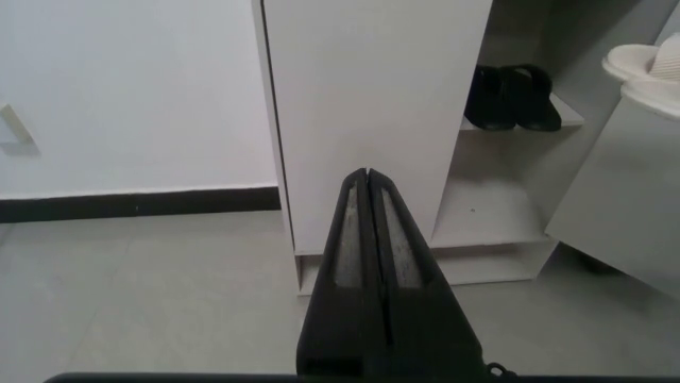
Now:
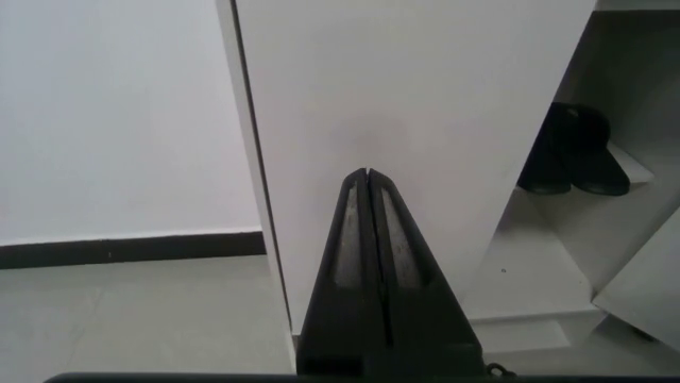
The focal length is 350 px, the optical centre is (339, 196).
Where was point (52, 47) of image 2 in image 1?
[103, 20]
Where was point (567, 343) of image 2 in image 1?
[526, 272]
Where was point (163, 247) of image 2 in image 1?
[182, 201]
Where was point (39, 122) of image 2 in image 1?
[86, 85]
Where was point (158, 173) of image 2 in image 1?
[182, 132]
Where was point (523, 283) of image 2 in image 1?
[488, 218]
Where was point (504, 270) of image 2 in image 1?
[472, 209]
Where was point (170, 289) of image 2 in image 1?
[189, 237]
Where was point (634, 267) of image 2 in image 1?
[571, 194]
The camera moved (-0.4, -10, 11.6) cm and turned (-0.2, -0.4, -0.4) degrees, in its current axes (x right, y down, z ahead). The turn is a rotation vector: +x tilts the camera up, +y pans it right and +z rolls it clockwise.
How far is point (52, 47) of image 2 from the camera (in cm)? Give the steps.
In image 1: (103, 20)
Lens distortion: small
Corrected for the turn = (103, 20) rotated by (0.2, 0.4, 0.4) degrees = (107, 18)
Parallax in x = 107 - 52 = 55 px
Pixels from centre = 107 - 339 = -232 px
Depth = (focal length × move right - pixels from centre × move ahead) / parallax = (350 × (-0.4) - (-232) × 11.6) / 55 = (-140 - (-2691.2)) / 55 = 2551.2 / 55 = 46.4 cm
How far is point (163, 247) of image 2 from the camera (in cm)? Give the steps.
In image 1: (182, 201)
Lens distortion: small
Corrected for the turn = (182, 201) rotated by (0.2, 0.4, 0.4) degrees = (185, 199)
Parallax in y = 199 - 247 = -48 px
Pixels from centre = 199 - 196 = 3 px
Depth = (focal length × move down - pixels from centre × move ahead) / parallax = (350 × (-10) - 3 × 11.6) / (-48) = (-3500 - 34.8) / (-48) = -3534.8 / (-48) = 73.6 cm
